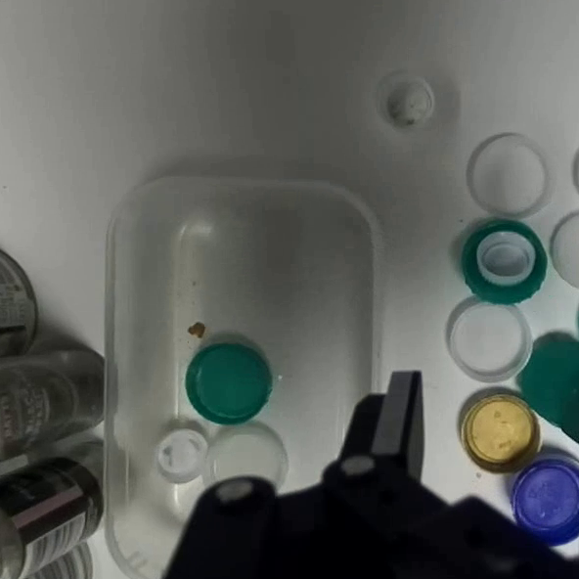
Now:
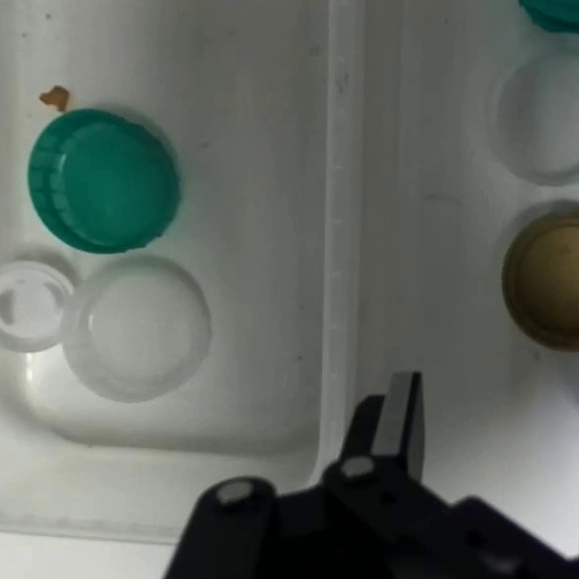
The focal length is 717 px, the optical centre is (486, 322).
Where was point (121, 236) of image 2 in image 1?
[235, 411]
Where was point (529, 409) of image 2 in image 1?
hidden
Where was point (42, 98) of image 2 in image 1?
[189, 330]
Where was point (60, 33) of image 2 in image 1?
[201, 294]
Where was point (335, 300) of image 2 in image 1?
hidden
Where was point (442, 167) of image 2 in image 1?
[426, 368]
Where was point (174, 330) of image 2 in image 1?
[266, 465]
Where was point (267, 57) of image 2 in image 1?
[324, 307]
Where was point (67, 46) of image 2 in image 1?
[205, 301]
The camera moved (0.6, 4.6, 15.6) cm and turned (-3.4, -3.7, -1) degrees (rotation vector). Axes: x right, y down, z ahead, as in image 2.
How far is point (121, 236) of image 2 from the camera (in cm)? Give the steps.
Same point in image 1: (235, 411)
Lens distortion: small
Corrected for the turn = (235, 411) rotated by (3.4, 3.7, 1) degrees = (286, 363)
Parallax in x = 286 - 121 = 165 px
Pixels from centre = 286 - 486 = -200 px
Depth = (focal length × move right - pixels from centre × move ahead) / parallax = (717 × 0.6 - (-200) × 15.6) / 165 = (430.2 - (-3120)) / 165 = 3550.2 / 165 = 21.5 cm
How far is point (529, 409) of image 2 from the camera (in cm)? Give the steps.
Same point in image 1: hidden, so can't triangulate
Depth ≈ 21.6 cm
